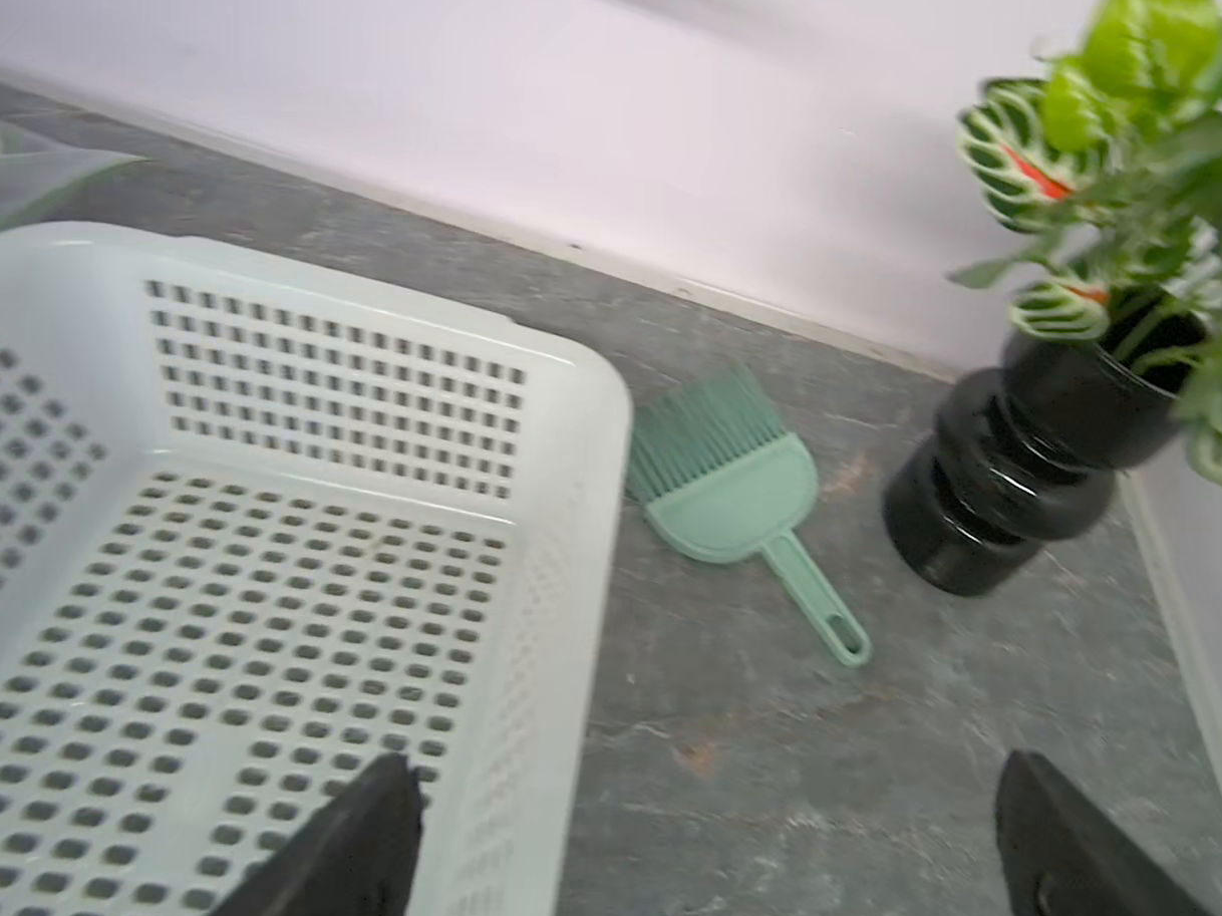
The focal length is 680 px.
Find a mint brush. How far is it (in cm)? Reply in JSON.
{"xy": [721, 479], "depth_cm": 41.8}
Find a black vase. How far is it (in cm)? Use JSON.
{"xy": [1002, 488], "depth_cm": 35.7}
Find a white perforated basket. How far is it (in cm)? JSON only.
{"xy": [180, 513], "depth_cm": 32.3}
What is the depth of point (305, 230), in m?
0.463
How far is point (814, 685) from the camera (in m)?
0.360
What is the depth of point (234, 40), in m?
0.462
